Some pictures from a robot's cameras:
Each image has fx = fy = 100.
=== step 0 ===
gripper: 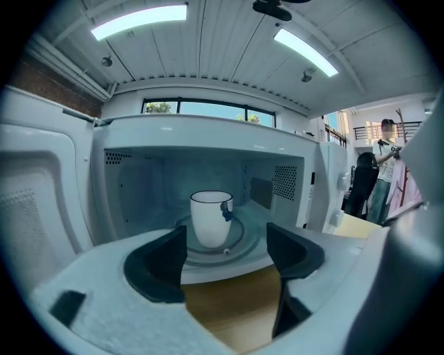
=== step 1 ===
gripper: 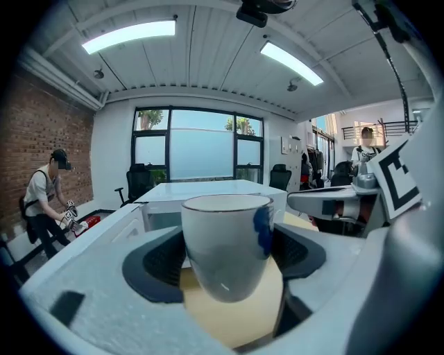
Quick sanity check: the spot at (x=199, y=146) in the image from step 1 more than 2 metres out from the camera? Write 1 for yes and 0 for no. 1
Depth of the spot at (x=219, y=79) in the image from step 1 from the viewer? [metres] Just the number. 1.667
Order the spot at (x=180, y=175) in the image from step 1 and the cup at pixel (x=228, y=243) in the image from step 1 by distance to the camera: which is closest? cup at pixel (x=228, y=243) in the image from step 1
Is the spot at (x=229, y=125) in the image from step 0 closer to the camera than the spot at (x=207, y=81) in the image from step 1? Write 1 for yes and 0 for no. 1
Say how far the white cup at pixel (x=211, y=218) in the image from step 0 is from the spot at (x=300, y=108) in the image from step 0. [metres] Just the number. 3.806
